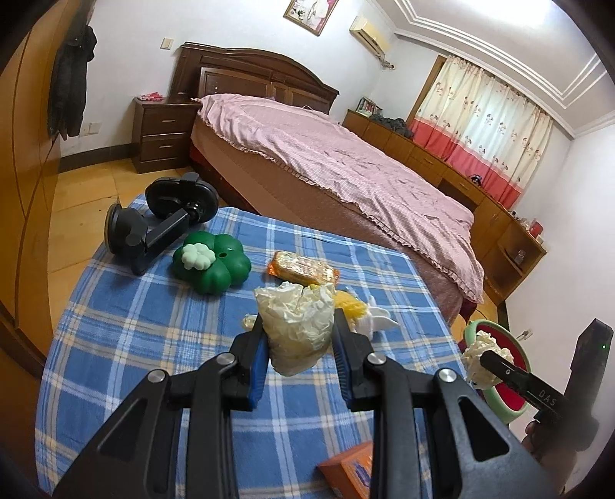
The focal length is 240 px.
<question>For someone standing behind the camera and looking the same way, is the black suction-cup mount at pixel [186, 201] to their right or left?
(a) right (b) left</question>
<answer>(b)</answer>
<question>Turn the picture upside down. Is the black suction-cup mount now to the right or left of the snack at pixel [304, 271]?
(a) right (b) left</question>
<answer>(a)</answer>
<question>With image rows numbered from the top starting at zero, is the row number of the black suction-cup mount larger than that of the white tissue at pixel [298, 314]?
(a) no (b) yes</question>
<answer>(a)</answer>
